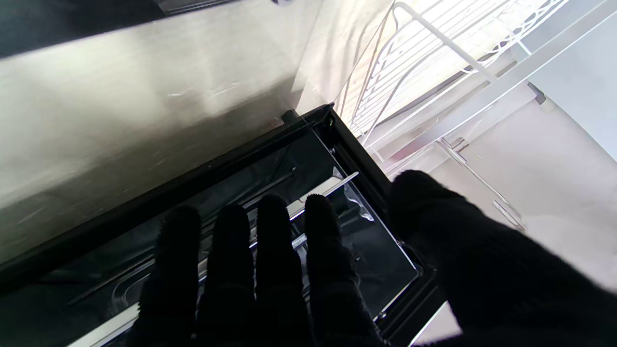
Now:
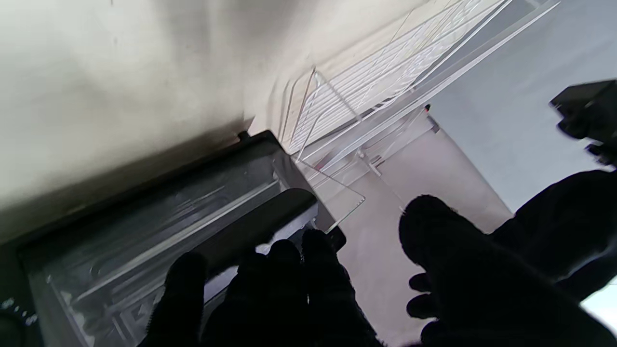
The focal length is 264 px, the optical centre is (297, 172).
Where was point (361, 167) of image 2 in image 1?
[438, 154]
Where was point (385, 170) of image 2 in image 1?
[470, 156]
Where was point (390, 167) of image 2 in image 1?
[476, 151]
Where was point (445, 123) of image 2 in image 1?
[551, 90]
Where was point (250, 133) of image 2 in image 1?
[299, 112]
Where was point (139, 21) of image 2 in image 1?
out of view
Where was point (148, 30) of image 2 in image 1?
out of view
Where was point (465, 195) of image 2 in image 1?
[587, 185]
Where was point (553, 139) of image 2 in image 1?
out of view
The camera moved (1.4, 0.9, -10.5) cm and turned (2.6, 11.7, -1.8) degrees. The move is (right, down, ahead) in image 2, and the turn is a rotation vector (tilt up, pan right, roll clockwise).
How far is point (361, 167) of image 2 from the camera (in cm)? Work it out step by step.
Same point in image 1: (438, 154)
Lens distortion: small
With the camera's turn undone = (438, 154) rotated by (-2.6, -11.7, 1.8) degrees = (375, 170)
Disparity in x = 375 − 361 = 14 px
Pixels from centre = 375 − 297 = 78 px
Depth = (focal length × move right − pixels from centre × move ahead) ÷ disparity = (264 × 1.4 − 78 × (-10.5)) ÷ 14 = (369.6 − (-819)) ÷ 14 = 1188.6 ÷ 14 = 84.9 cm
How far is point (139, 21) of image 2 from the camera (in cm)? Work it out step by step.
Same point in image 1: out of view, so can't triangulate
Estimated depth ≈ 13.1 cm
